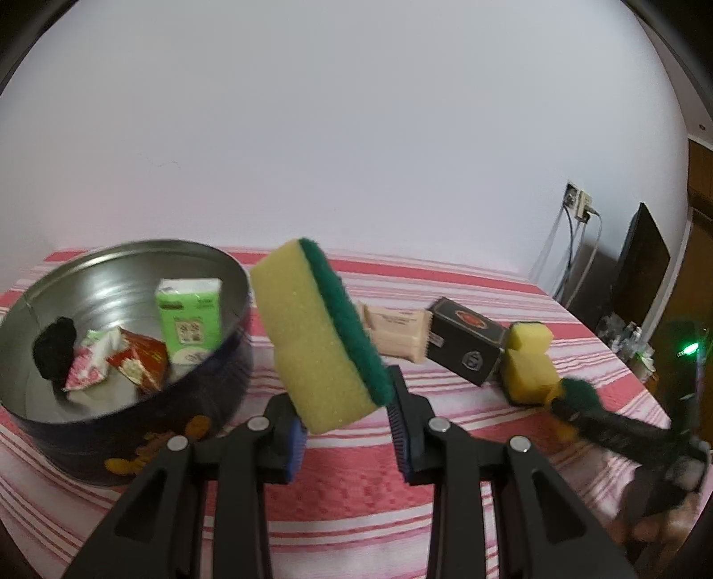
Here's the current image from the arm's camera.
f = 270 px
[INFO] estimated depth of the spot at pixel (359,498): 140 mm
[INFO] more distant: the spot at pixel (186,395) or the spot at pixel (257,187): the spot at pixel (257,187)
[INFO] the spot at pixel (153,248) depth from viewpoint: 262 mm
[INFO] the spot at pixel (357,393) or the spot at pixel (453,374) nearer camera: the spot at pixel (357,393)
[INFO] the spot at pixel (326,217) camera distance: 446 mm
